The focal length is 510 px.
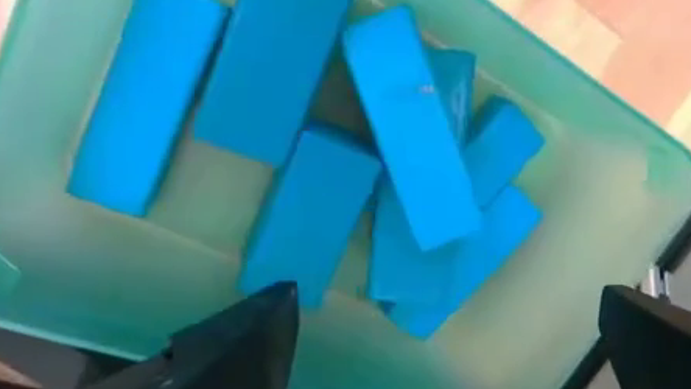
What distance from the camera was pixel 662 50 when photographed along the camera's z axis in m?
0.20

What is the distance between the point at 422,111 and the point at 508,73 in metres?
0.05

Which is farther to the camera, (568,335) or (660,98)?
(660,98)

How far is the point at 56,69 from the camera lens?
0.457 feet

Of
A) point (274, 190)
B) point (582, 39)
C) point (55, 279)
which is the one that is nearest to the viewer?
point (55, 279)

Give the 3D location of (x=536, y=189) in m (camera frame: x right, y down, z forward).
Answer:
(0.084, -0.002, 0.216)

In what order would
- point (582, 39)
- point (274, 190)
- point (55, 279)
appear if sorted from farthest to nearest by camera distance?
point (582, 39), point (274, 190), point (55, 279)

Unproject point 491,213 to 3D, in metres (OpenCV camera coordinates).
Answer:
(0.058, 0.008, 0.195)

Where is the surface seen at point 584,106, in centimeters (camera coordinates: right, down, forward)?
(7.8, -2.9, 15.8)

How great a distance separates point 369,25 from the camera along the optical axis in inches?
5.97

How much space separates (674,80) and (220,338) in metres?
0.22

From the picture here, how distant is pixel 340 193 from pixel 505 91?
0.269 ft

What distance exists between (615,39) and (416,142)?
110 mm

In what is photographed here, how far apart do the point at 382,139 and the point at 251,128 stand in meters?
0.04

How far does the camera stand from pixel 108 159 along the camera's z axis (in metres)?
0.17

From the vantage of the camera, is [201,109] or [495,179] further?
[495,179]

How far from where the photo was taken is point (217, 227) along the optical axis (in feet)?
0.65

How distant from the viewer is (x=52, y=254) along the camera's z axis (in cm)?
15.8

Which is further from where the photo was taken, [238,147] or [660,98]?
[660,98]

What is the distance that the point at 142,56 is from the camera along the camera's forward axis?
158 mm

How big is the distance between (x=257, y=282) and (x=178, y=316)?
0.03 metres

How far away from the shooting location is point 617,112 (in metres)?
0.14

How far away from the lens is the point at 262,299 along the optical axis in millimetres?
99
